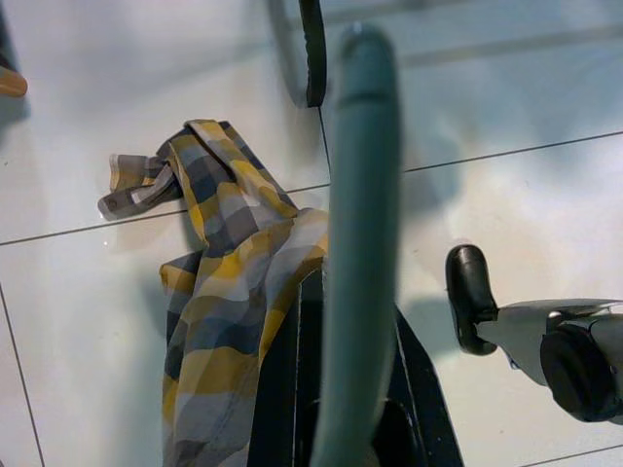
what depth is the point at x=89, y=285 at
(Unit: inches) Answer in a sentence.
The point at x=89, y=285 lies at roughly 25.1 inches from the camera.
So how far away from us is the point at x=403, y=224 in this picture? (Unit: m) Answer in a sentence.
The point at x=403, y=224 is at a depth of 0.660 meters.
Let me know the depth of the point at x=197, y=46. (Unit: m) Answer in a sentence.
In this image, the depth of the point at x=197, y=46 is roughly 0.634 meters.
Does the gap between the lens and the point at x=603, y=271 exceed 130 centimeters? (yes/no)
no
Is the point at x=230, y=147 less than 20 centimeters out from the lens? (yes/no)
no
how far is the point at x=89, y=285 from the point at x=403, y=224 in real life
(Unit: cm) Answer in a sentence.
The real-world distance between the point at x=403, y=224 and the point at x=89, y=285 is approximately 52.4 centimeters.
